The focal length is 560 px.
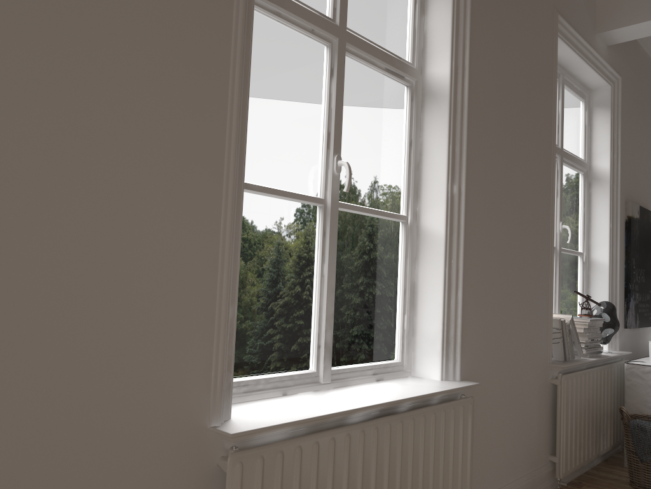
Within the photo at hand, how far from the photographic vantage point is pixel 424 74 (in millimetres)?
2447

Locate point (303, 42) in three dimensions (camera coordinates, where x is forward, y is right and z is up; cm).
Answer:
(197, -8, 70)

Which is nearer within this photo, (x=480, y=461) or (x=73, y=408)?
(x=73, y=408)

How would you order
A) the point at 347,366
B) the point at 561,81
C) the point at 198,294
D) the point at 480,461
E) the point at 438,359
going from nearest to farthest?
1. the point at 198,294
2. the point at 347,366
3. the point at 438,359
4. the point at 480,461
5. the point at 561,81

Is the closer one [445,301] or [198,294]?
[198,294]

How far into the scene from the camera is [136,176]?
1272 mm

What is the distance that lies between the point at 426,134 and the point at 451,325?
2.66 ft

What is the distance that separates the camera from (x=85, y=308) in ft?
3.88

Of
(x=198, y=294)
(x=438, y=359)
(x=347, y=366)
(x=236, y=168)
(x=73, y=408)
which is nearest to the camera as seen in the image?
(x=73, y=408)

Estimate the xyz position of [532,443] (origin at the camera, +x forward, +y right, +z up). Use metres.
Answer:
(2.83, 1.04, -1.00)

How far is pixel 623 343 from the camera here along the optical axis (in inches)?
157

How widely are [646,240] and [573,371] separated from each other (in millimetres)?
1758

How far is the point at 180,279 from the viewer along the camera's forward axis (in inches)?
53.3

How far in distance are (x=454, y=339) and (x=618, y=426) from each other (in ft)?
6.74

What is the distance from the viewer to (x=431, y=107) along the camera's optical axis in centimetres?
241

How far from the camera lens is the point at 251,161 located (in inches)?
70.4

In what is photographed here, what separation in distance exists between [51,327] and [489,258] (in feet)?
6.23

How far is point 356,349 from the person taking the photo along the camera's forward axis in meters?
2.16

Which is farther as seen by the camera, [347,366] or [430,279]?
[430,279]

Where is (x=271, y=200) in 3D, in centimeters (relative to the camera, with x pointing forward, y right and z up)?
(185, -18, 14)

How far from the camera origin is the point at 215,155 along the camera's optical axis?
143 centimetres

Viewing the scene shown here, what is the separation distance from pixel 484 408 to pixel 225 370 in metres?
1.44

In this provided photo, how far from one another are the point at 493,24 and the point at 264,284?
1.67 meters
